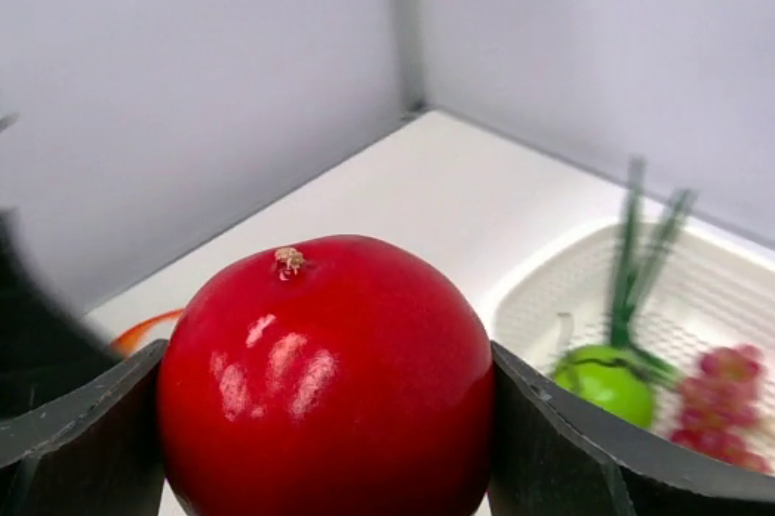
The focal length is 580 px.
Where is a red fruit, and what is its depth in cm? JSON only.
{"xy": [328, 374], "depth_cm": 9.9}
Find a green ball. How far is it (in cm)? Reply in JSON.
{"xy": [611, 374], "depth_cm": 42.9}
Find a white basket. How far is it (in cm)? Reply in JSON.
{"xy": [719, 295], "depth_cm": 51.8}
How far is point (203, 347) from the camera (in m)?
0.11
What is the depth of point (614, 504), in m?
0.07
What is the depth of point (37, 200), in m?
0.69
